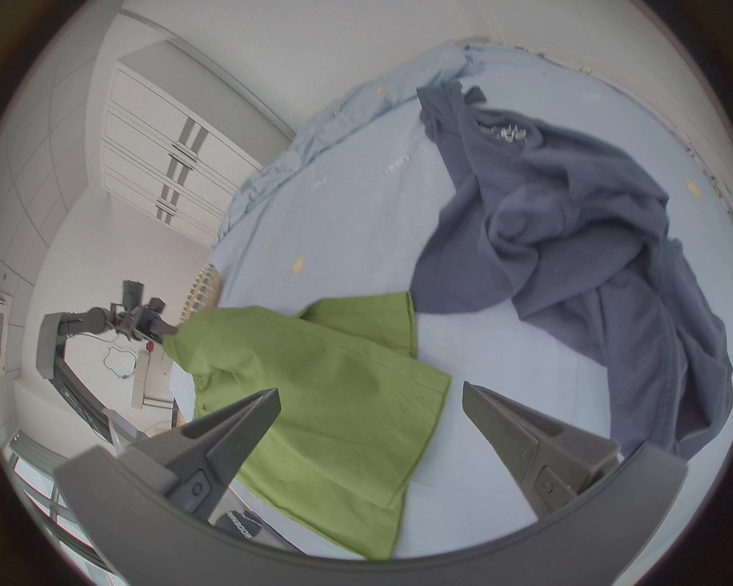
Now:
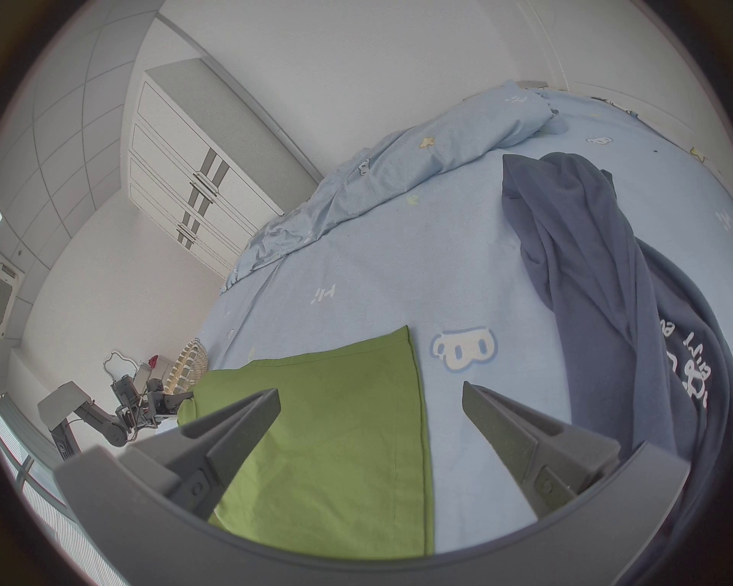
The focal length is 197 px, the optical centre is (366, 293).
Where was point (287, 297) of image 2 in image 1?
[290, 201]
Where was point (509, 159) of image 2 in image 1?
[418, 89]
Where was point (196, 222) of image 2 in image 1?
[175, 193]
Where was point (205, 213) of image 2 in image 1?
[184, 182]
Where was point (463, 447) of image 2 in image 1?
[400, 190]
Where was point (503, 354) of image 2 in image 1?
[413, 160]
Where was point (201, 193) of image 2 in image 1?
[179, 163]
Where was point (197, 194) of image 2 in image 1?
[176, 164]
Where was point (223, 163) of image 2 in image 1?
[202, 129]
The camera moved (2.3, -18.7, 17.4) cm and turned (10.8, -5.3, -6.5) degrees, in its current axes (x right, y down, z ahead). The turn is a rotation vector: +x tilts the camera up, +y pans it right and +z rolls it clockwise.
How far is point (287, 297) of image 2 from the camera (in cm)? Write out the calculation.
Same point in image 1: (290, 201)
Lens distortion: too large to triangulate
Depth by eye ≈ 39.3 cm
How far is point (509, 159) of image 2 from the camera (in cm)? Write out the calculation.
Same point in image 1: (418, 89)
Lens distortion: too large to triangulate
Depth by eye ≈ 15.0 cm
